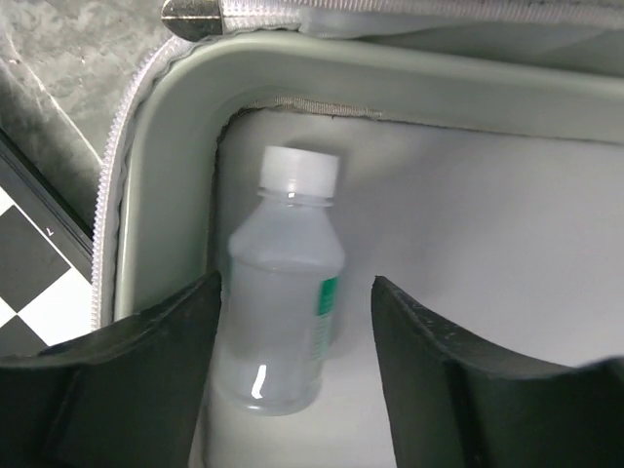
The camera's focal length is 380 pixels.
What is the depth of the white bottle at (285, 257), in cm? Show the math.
True size ≈ 9.6 cm
Endpoints: (258, 413), (304, 152)
Size in the image = sqrt((304 - 258)^2 + (413 - 152)^2) = 265 px
Distance = focal length * true size / size in the image = 380 * 9.6 / 265 = 13.8 cm
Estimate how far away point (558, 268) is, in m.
0.179
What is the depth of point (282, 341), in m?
0.137
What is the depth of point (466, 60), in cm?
9.4
